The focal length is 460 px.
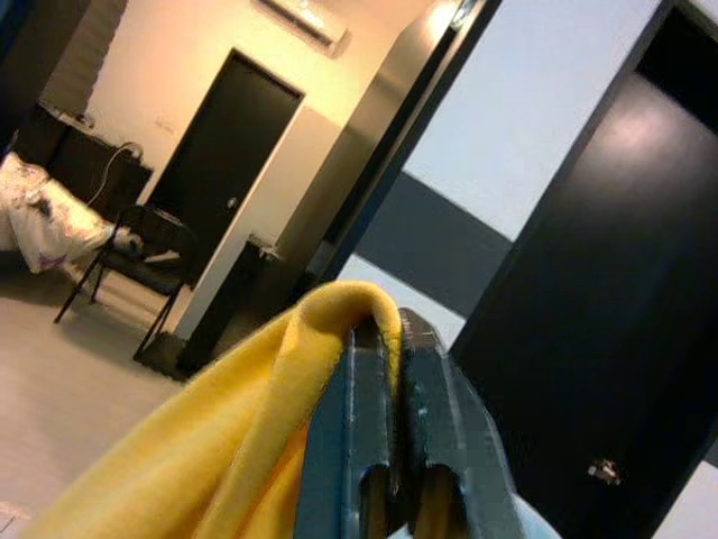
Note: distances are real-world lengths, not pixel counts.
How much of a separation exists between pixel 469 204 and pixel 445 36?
427 millimetres

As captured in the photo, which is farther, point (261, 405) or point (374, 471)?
point (261, 405)

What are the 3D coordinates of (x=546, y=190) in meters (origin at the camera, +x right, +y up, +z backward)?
(0.423, 0.179, -1.028)

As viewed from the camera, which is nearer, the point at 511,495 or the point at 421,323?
the point at 511,495

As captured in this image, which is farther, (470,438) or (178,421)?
(178,421)

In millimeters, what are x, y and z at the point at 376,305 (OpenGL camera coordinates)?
(3, -7, -89)

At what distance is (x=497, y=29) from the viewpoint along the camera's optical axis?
38.61 inches

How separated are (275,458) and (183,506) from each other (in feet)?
0.075

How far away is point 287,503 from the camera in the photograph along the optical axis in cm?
8.4

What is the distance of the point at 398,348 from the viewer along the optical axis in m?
0.084

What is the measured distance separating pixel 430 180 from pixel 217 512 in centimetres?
94.1

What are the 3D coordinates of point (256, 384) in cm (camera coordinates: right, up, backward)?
(-2.3, -2.6, -10.2)

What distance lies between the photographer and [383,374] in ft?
0.252

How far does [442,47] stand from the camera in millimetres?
1083

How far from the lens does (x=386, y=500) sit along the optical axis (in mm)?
65

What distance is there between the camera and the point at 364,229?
39.86 inches

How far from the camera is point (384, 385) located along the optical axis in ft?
0.246

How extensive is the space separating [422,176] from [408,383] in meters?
0.935

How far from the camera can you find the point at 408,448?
7.0 centimetres

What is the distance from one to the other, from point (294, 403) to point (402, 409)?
0.022 metres

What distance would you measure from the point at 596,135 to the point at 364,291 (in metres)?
1.204
